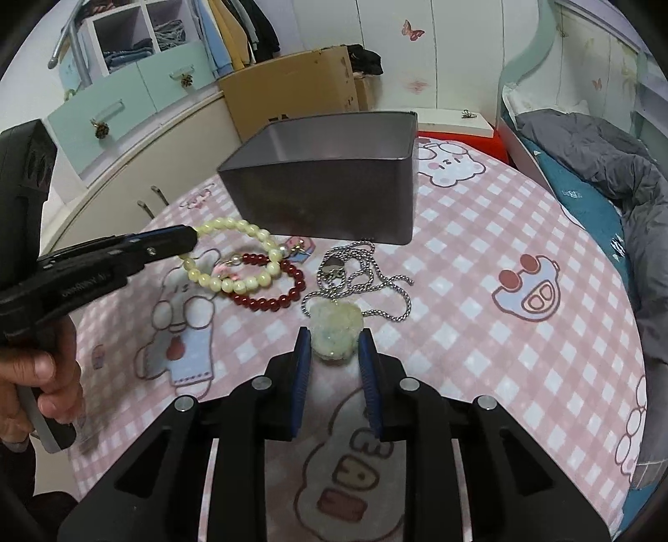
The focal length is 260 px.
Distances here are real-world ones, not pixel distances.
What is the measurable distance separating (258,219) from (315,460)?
17.8cm

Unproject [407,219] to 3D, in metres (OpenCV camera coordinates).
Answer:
(0.049, -0.034, 0.163)

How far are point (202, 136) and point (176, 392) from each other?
36.22 inches

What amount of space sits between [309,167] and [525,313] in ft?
0.533

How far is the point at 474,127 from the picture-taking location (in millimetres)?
972

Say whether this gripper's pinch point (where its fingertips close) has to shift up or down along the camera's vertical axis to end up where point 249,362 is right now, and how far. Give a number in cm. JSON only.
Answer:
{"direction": "down", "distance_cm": 1.9}

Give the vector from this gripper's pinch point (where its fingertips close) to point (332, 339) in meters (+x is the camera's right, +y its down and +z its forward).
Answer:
(-0.002, -0.001, 0.002)

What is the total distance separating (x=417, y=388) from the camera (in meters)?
0.074

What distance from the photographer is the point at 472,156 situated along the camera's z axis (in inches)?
9.03

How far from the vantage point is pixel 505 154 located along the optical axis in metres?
0.975

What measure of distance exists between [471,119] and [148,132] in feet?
4.795

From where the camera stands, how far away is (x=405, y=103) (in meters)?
1.230

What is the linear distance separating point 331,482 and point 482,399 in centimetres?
8.3

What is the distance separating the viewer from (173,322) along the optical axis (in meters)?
0.174

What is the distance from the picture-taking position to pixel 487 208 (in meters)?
0.184

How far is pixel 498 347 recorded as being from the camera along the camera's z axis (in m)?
0.119

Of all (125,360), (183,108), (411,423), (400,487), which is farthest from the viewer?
(183,108)

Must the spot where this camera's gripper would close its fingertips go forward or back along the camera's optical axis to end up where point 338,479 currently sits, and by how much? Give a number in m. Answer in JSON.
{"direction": "back", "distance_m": 0.034}

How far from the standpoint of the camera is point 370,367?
93 mm

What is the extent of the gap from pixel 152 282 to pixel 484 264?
0.944ft

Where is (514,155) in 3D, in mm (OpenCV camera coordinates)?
(879, -564, 926)

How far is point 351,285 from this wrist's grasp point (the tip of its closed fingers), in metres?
0.047

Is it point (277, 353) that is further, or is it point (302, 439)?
point (277, 353)

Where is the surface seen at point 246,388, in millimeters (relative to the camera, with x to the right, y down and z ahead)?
(-29, 39, 76)

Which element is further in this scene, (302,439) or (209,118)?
(209,118)

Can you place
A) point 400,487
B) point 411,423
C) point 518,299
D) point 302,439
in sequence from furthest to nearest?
point 518,299 > point 302,439 > point 400,487 > point 411,423

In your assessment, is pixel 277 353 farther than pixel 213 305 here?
No
